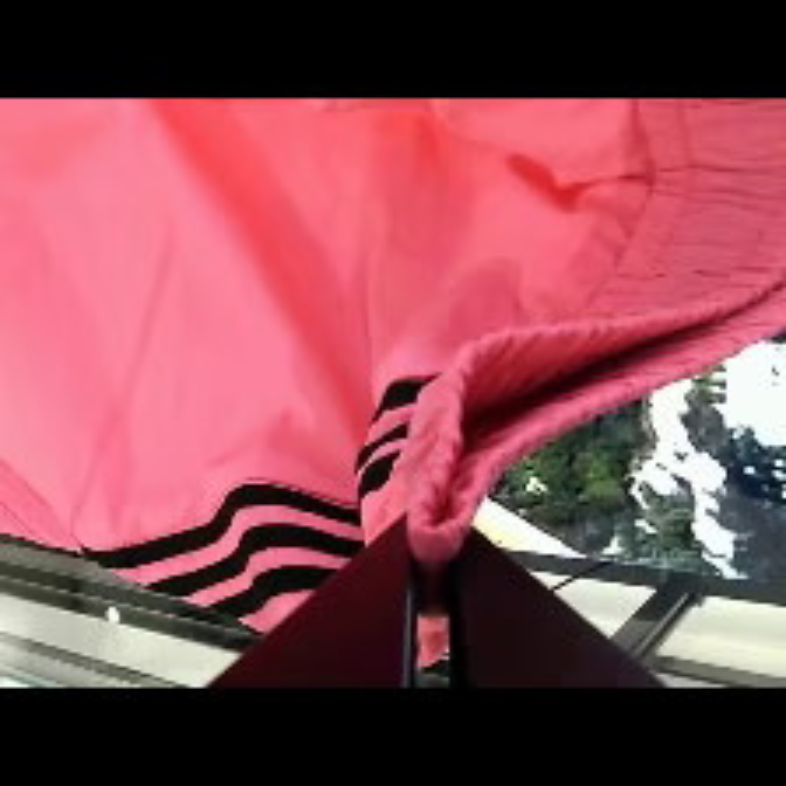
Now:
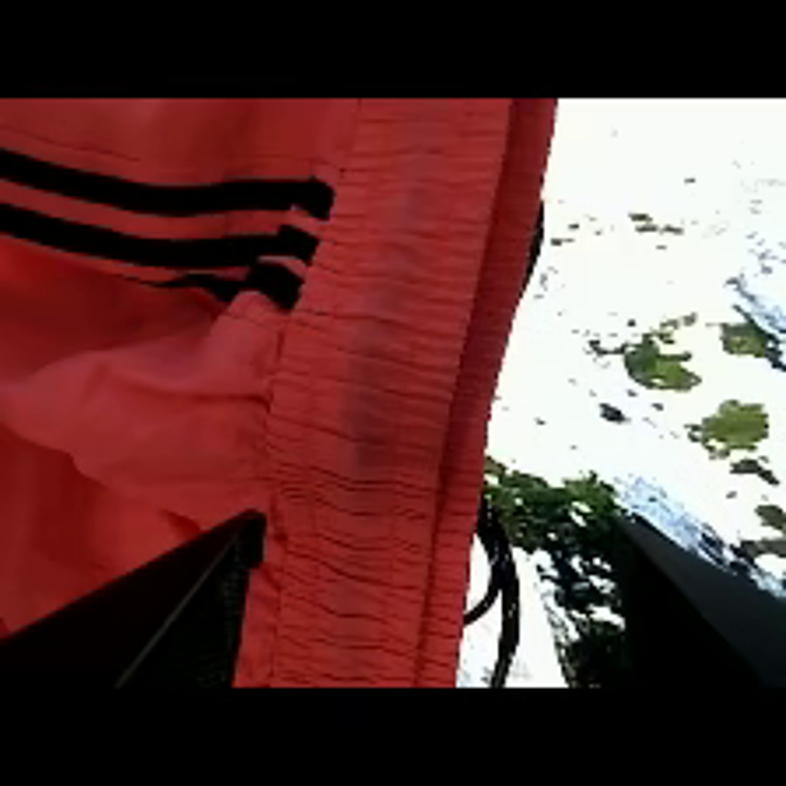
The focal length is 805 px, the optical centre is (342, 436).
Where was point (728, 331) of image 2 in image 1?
out of view
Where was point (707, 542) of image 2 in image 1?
out of view
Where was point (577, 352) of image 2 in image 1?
out of view
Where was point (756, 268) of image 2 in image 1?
out of view
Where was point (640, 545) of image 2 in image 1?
on the gripper
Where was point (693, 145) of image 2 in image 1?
out of view
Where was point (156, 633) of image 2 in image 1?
on the gripper
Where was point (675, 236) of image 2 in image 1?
out of view
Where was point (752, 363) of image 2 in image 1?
out of view
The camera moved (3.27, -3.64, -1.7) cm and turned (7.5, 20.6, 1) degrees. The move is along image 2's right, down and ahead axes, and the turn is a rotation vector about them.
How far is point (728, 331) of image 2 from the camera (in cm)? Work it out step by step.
Match in image 1: out of view, so can't triangulate
Depth by eye ≈ 28.8 cm
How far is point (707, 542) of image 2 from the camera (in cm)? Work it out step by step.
Match in image 1: out of view, so can't triangulate
Depth by eye ≈ 28.9 cm
